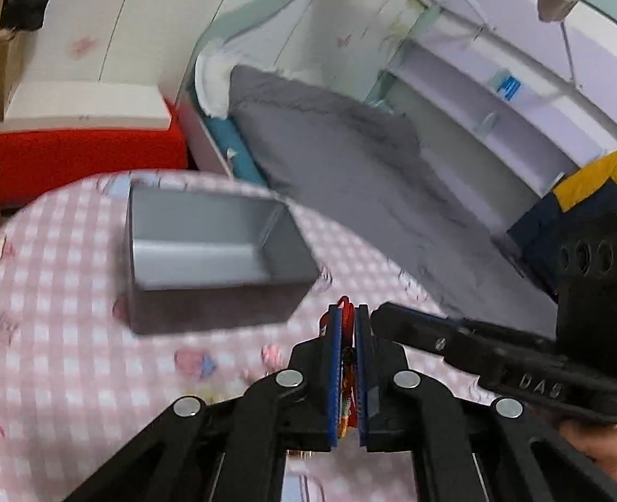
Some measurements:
For this image, is the grey blanket at (373, 170) less than 470 mm away from the camera? (yes/no)
No.
Guess how far the surface at (400, 248) is from the lens. Reply in plain English.
It's about 891 mm away.
between the grey open box at (210, 256) and the surface at (141, 202) which is further from camera
Reply in plain English.
The grey open box at (210, 256) is further.
Give the depth of the surface at (269, 337) relative to the camera. Reply in plain English.
The camera is 272 mm from the surface at (269, 337).
Which one is deeper in the image, the surface at (376, 61) or the surface at (567, 93)? Reply in plain English.
I think the surface at (376, 61).
